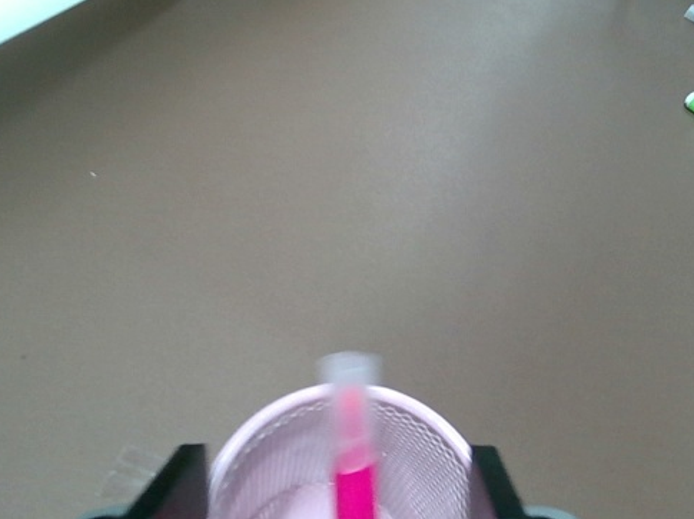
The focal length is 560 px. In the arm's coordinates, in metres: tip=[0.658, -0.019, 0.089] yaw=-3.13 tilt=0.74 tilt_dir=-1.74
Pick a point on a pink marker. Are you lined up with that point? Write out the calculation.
Pink marker: at (358, 515)
Spot straight below the gripper: (335, 475)
Offset right in the picture ~ 0.008 m
Offset up in the picture ~ -0.011 m
Picture right, in the arm's axes = (cos(yaw), sin(yaw)) = (cos(-3.13), sin(-3.13)) = (-1.000, -0.012)
Picture up, in the arm's axes = (-sin(yaw), cos(yaw)) = (0.012, -1.000)
Move = offset right * picture right + offset up * picture up = 0.008 * (-1.000, -0.012) + (-0.011) * (0.012, -1.000) = (-0.008, 0.011) m
Goal = tip + move = (0.658, -0.019) + (-0.008, 0.011) = (0.650, -0.008) m
Distance to move = sqrt((-0.008)**2 + 0.011**2) = 0.014 m
Lined up (within 0.02 m)? 0.014 < 0.02, so yes
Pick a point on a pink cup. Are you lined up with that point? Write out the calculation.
Pink cup: at (419, 445)
Spot straight below the gripper: (335, 475)
Offset right in the picture ~ 0.030 m
Offset up in the picture ~ 0.014 m
Picture right, in the arm's axes = (cos(yaw), sin(yaw)) = (cos(-3.13), sin(-3.13)) = (-1.000, -0.012)
Picture up, in the arm's axes = (-sin(yaw), cos(yaw)) = (0.012, -1.000)
Move = offset right * picture right + offset up * picture up = 0.030 * (-1.000, -0.012) + 0.014 * (0.012, -1.000) = (-0.030, -0.014) m
Goal = tip + move = (0.658, -0.019) + (-0.030, -0.014) = (0.628, -0.033) m
Distance to move = sqrt((-0.030)**2 + (-0.014)**2) = 0.033 m
Lined up (within 0.02 m)? 0.033 >= 0.02, so no
